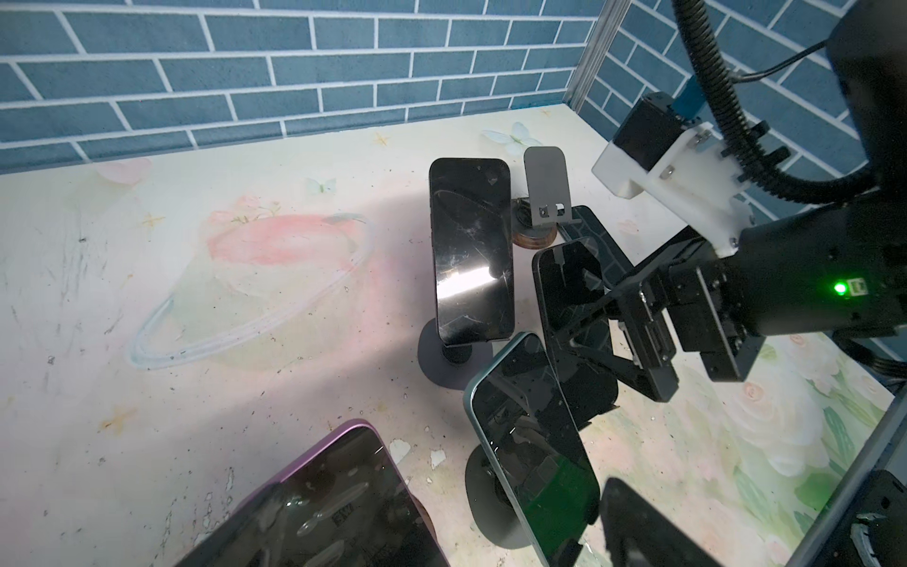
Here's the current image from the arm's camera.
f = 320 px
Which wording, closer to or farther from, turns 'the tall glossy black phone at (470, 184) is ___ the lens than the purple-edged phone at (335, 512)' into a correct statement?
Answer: farther from
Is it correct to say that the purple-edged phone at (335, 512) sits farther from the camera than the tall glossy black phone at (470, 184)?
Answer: no
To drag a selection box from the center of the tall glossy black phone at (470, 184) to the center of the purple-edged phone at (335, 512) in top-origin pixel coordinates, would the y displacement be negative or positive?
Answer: positive
